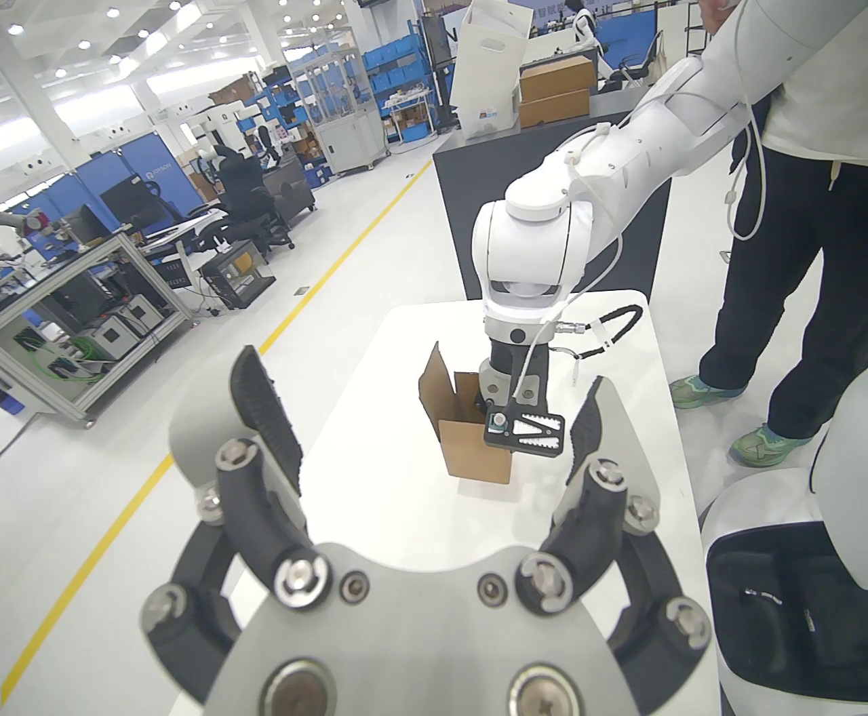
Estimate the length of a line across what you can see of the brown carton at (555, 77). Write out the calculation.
True size ≈ 20.8 cm
Edge pixels: (520, 86), (593, 69)
Size in pixels = √((593 - 520)² + (86 - 69)²) = 75 px
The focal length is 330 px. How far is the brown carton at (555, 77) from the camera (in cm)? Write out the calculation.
Depth = focal length · true size / size in pixels = 330 · 20.8 / 75 = 91.5 cm
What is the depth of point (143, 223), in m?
2.438
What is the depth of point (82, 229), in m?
2.620
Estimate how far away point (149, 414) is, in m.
2.085
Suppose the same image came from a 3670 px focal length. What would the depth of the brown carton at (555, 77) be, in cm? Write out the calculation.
Depth = focal length · true size / size in pixels = 3670 · 20.8 / 75 = 1017.8 cm
